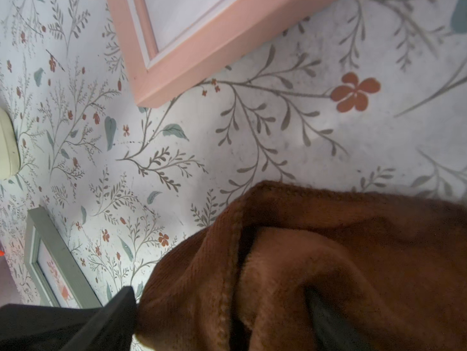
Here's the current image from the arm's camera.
To face the rust-brown cloth seen at (413, 264) head-on, the hand should translate 88mm right and 12mm up.
Measured along the approach axis, the fingertips are short of the rust-brown cloth seen at (413, 264) by 8mm.
